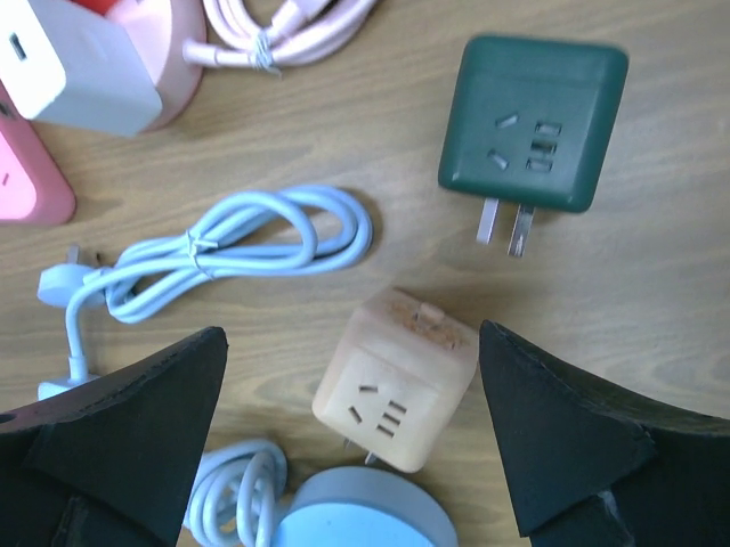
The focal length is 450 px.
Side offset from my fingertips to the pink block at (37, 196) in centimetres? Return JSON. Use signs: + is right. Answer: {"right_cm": -19.3}
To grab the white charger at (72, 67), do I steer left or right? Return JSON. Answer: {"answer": "left"}
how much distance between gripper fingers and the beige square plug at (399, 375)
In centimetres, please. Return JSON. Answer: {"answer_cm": 4.0}
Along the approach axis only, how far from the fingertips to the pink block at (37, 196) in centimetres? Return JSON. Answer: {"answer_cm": 12.9}
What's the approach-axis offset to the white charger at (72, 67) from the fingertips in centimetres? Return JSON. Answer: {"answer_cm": 10.5}
